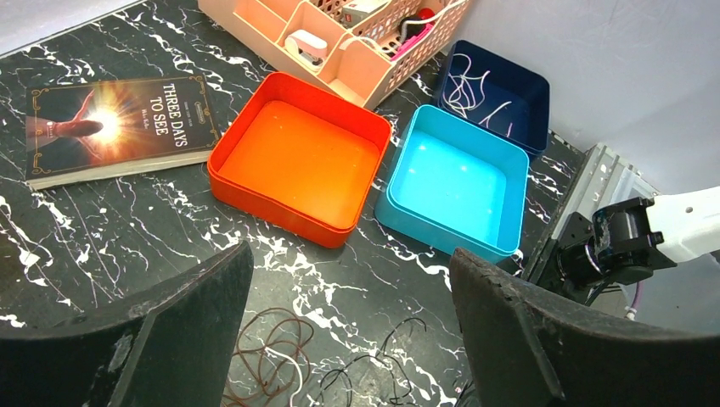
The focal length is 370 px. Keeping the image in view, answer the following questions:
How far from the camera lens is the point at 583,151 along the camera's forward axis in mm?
707

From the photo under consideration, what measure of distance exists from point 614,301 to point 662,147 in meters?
0.30

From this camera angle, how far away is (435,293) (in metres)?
0.47

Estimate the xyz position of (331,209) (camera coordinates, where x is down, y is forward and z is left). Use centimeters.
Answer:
(0.3, 48.0, 2.8)

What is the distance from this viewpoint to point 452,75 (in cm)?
65.1

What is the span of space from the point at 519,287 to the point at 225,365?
0.10 meters

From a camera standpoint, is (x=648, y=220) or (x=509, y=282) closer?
(x=509, y=282)

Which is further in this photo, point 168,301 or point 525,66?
point 525,66

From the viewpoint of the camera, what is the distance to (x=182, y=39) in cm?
55.0

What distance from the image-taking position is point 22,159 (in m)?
0.41

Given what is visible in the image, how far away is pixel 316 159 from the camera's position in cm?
51.0

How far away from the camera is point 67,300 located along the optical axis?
364 mm

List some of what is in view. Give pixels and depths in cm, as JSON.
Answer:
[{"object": "dark blue tray", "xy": [533, 89], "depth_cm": 65.7}]

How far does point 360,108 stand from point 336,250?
195mm

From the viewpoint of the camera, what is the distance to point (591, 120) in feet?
2.17

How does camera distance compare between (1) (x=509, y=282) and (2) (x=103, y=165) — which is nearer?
(1) (x=509, y=282)

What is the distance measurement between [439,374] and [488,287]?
1.206ft

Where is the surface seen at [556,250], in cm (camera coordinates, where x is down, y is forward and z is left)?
(6.4, 53.2, -29.6)
